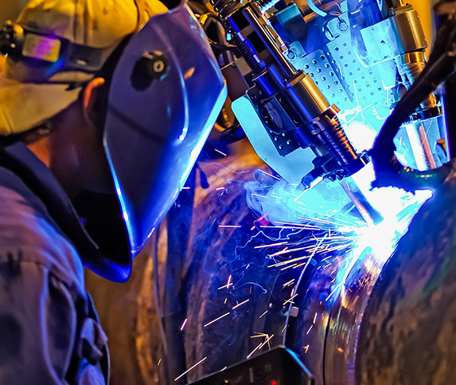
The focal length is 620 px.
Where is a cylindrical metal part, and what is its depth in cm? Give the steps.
Pixel: (267, 38)
Endpoints: (247, 5), (291, 76)
Size in pixels = sqrt((291 - 247)^2 + (76 - 5)^2) = 84 px
Physical size ≈ 11.0 cm
Depth = focal length * physical size / size in pixels = 620 * 11.0 / 84 = 81.2 cm
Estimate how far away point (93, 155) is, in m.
0.734
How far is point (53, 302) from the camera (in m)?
0.690
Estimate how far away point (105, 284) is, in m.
0.846
